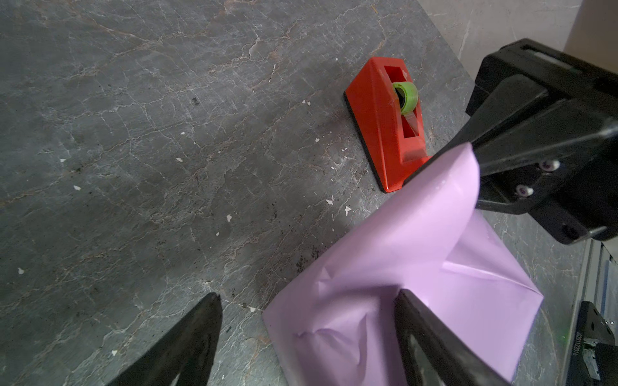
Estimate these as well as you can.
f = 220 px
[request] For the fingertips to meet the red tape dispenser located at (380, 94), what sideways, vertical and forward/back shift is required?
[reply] right by 9.2 cm, up by 6.1 cm, forward by 21.6 cm
